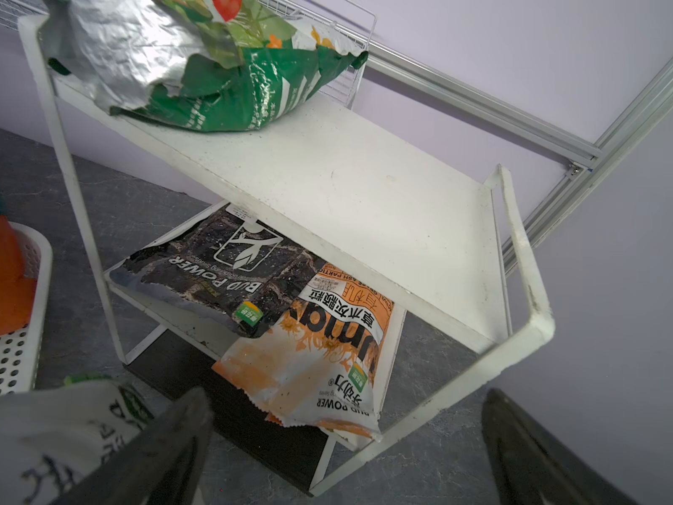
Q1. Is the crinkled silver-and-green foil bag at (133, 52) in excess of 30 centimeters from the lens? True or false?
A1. False.

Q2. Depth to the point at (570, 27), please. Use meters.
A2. It's about 0.374 meters away.

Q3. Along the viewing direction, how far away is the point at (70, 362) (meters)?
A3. Looks like 0.368 meters.

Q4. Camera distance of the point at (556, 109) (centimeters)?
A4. I'd estimate 43.6 centimeters.

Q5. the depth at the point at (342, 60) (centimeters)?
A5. Looks like 23.0 centimeters.

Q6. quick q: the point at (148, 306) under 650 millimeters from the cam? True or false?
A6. True.

